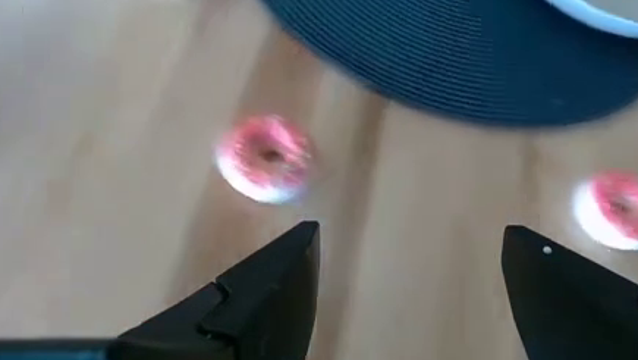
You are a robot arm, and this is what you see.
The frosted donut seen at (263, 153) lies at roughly 25.0 centimeters from the camera.
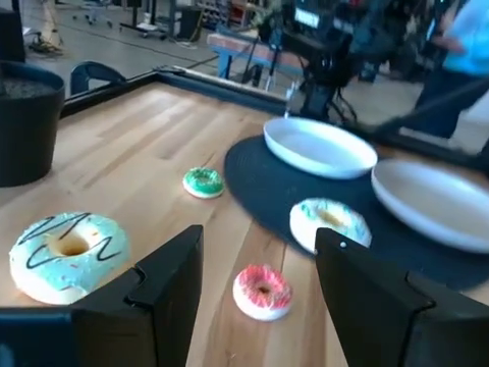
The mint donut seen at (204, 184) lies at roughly 38.9 centimeters from the camera.
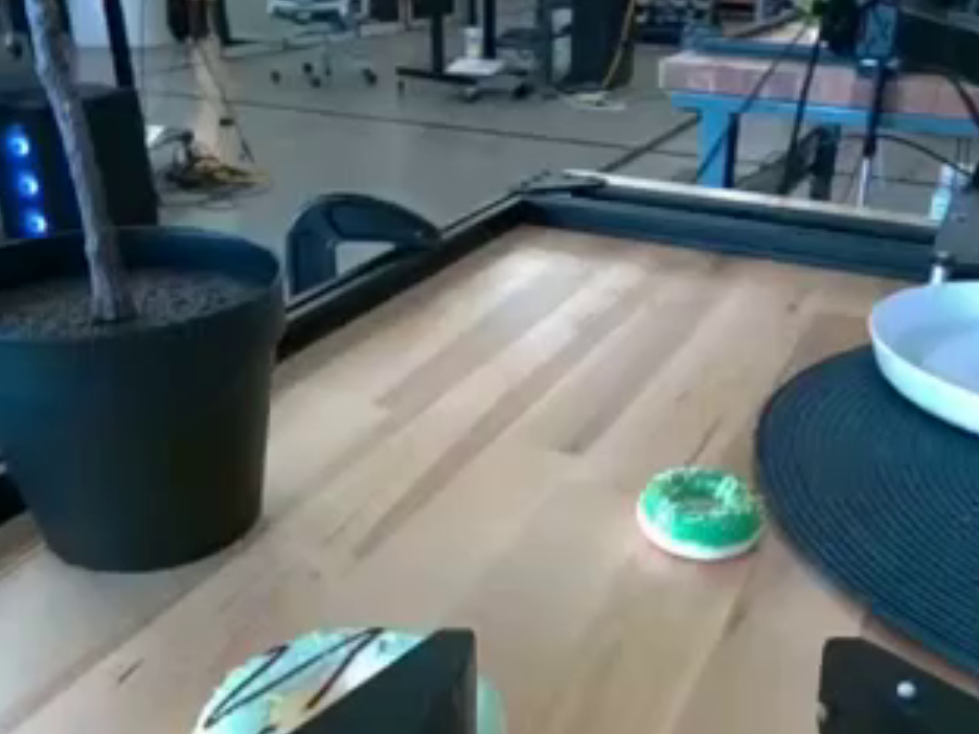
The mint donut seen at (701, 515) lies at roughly 39.1 centimeters from the camera.
